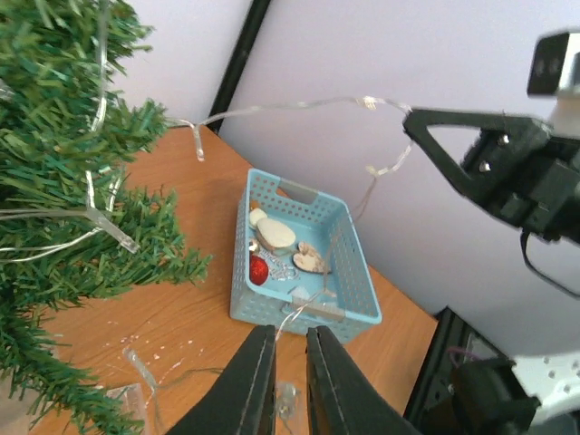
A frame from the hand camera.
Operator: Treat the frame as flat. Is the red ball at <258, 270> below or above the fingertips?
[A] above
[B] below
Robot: A
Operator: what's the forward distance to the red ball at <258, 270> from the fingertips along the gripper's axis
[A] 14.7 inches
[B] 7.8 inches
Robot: A
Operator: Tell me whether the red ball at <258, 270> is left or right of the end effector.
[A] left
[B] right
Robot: A
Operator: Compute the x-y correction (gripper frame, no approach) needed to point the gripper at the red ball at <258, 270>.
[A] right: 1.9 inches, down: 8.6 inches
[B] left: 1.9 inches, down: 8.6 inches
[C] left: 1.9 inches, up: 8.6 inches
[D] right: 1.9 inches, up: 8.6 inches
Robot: B
